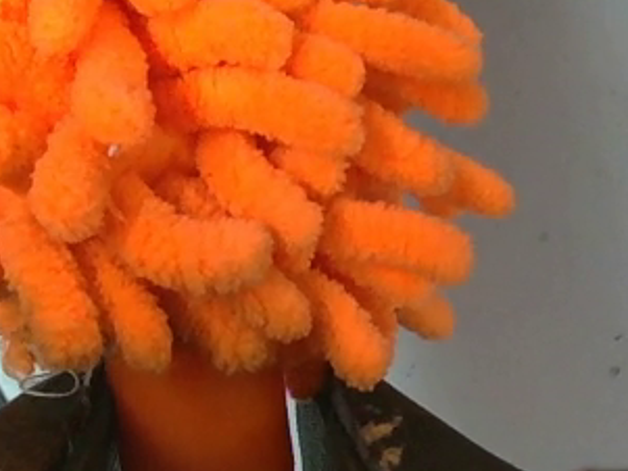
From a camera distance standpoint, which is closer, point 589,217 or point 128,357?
point 128,357

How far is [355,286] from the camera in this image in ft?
0.356

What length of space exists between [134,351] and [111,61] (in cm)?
3.4

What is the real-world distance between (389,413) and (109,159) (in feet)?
0.142

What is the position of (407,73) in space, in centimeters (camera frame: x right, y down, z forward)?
(1.2, -2.1, 10.7)

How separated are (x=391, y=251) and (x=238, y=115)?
0.084ft

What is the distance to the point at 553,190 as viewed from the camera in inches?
15.94

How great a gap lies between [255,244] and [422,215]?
0.027m

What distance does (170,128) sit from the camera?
0.097 metres

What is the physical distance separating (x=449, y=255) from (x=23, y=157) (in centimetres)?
5.3

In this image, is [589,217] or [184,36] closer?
[184,36]

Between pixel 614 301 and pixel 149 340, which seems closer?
pixel 149 340

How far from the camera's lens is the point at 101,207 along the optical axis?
0.089 meters

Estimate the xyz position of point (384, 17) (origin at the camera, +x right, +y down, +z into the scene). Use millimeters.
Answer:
(9, -27, 103)

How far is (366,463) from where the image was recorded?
0.264 ft

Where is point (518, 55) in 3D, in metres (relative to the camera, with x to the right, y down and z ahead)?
(0.095, -0.085, 0.396)

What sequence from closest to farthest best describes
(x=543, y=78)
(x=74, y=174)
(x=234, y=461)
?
(x=74, y=174)
(x=234, y=461)
(x=543, y=78)

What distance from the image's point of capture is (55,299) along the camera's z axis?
91 mm

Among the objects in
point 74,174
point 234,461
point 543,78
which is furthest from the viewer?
point 543,78

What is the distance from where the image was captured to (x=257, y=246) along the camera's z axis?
91mm

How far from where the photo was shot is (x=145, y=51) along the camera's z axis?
9.5 centimetres

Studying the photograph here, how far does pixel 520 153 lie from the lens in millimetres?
399

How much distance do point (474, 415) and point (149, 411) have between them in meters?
0.317
